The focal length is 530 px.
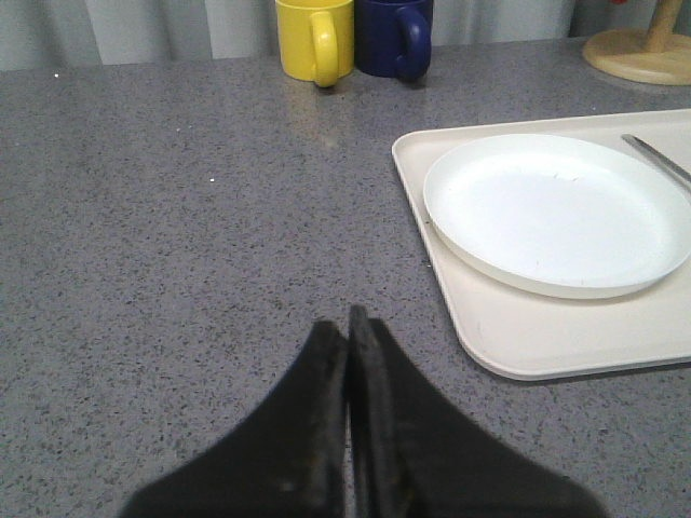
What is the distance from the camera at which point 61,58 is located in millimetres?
660

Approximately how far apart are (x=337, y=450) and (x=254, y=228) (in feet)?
1.06

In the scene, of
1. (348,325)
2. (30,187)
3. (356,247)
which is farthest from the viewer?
(30,187)

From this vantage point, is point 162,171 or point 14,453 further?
point 162,171

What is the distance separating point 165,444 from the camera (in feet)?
0.86

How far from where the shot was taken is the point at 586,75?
0.60 m

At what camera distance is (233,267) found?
1.192 feet

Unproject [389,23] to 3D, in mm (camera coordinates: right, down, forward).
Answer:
(45, -223, 561)

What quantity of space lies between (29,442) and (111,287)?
4.32 inches

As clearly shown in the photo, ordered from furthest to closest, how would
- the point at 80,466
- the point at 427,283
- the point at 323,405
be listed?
the point at 427,283 > the point at 80,466 > the point at 323,405

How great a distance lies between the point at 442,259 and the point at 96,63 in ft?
1.74

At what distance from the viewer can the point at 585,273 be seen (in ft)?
1.14

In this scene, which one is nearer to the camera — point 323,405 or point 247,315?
point 323,405

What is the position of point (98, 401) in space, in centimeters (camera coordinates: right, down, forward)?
(-13.1, 8.8, 28.3)

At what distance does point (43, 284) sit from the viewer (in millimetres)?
355

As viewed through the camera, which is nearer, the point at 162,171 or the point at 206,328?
the point at 206,328

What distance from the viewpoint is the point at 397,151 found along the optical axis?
0.47 metres

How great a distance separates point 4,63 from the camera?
648mm

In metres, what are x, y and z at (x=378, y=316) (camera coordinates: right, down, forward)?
(0.020, 0.050, 0.326)

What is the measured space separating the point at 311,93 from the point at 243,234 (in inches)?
9.67

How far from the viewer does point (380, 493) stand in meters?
0.07

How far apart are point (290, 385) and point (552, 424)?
22.3cm

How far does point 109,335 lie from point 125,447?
0.08 meters
